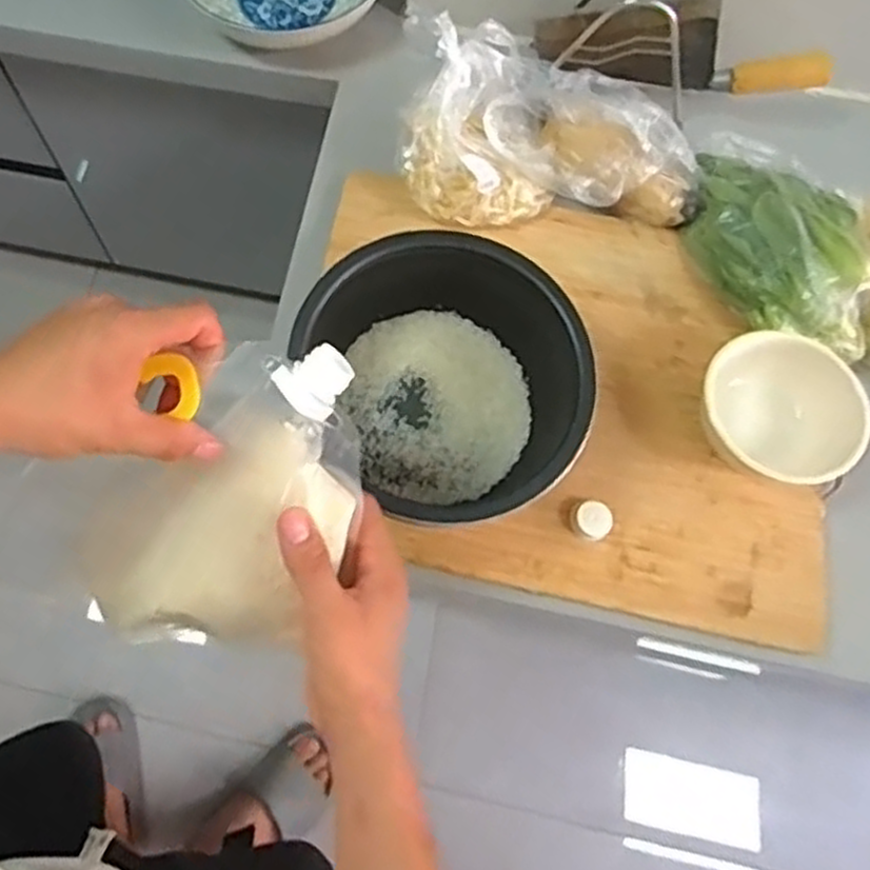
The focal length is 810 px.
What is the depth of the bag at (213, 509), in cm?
48.0
